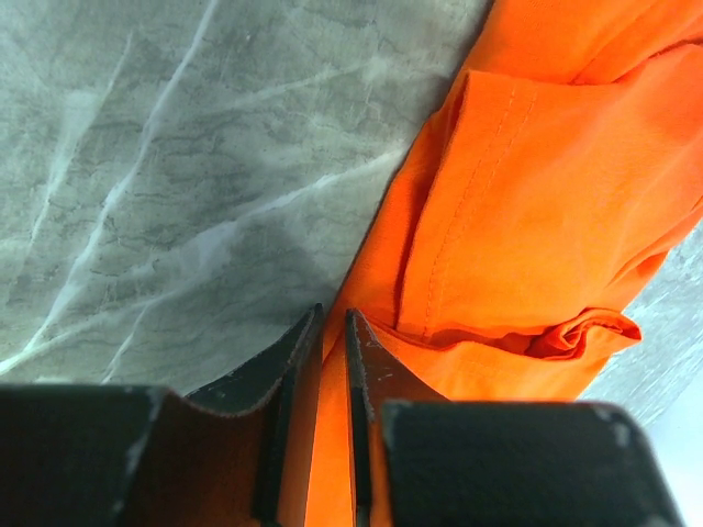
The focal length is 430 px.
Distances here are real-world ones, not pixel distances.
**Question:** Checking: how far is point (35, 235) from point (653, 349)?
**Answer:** 482 mm.

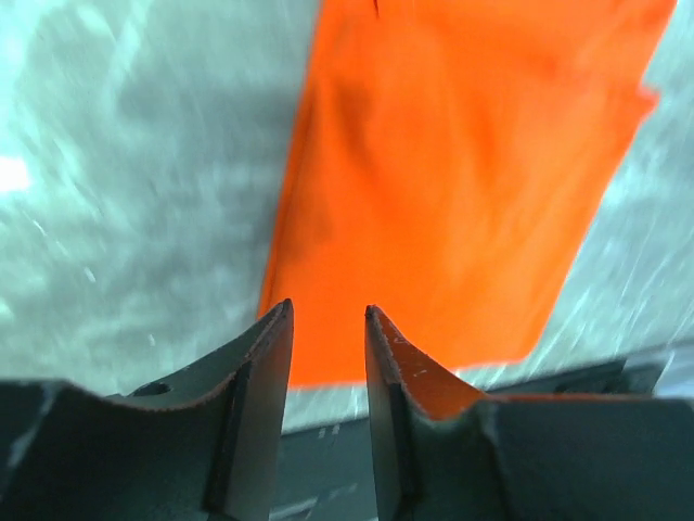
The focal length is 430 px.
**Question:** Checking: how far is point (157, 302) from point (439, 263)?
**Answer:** 160 mm.

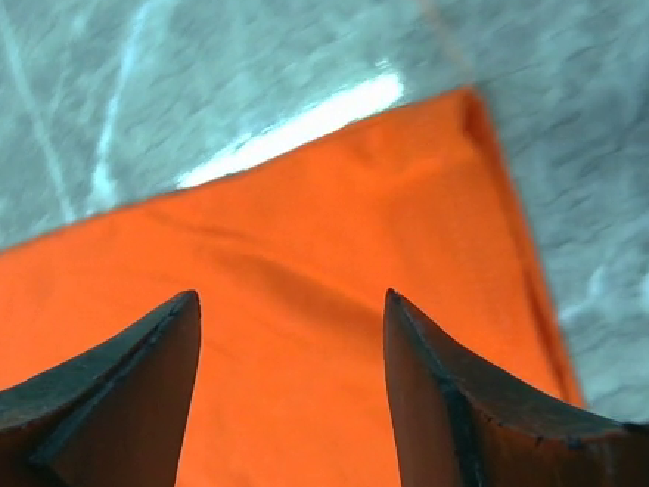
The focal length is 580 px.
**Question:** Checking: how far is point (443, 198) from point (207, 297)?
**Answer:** 113 mm.

